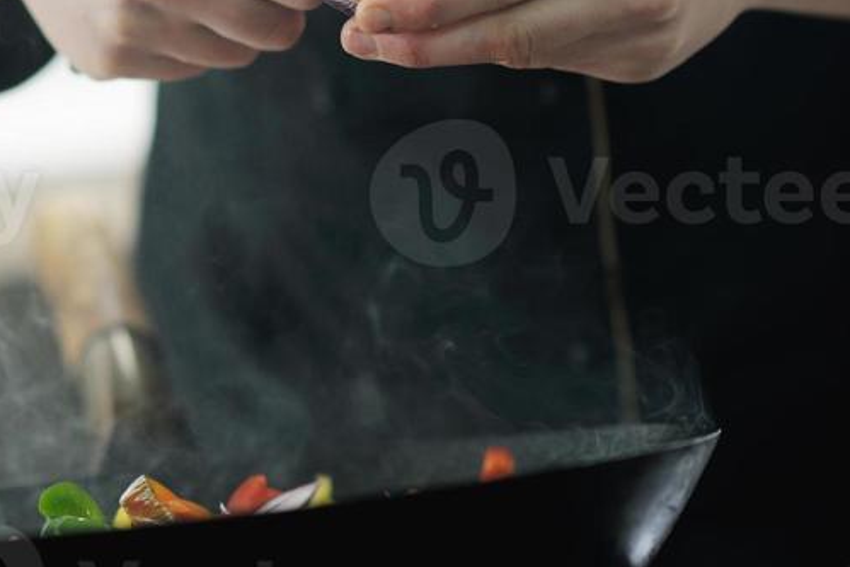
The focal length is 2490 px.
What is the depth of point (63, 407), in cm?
113.0
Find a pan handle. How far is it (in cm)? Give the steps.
Pixel: (96, 312)
Opposite edges: (60, 194), (130, 416)
Size in pixels = √((130 − 60)² + (416 − 194)²) = 233 px
Actual size ≈ 10.8 cm
Depth = focal length × actual size ÷ size in pixels = 2490 × 10.8 ÷ 233 = 115.4 cm
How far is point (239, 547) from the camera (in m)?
0.70
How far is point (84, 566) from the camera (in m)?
0.70
